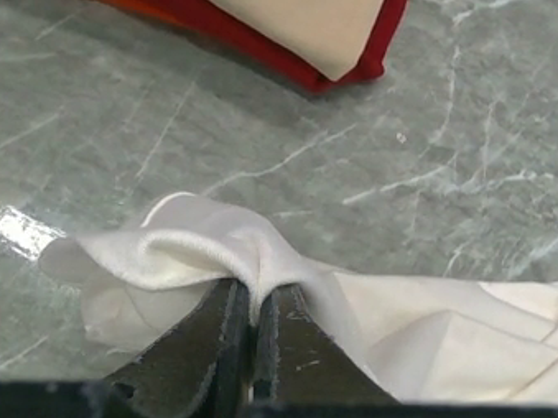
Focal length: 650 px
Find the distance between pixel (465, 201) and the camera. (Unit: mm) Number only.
443
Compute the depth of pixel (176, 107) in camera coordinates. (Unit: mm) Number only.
406
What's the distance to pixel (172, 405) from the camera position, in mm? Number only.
72
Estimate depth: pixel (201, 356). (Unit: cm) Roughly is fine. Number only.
9
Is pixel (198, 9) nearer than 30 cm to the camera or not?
No
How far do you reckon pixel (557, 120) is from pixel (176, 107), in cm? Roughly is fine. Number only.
29
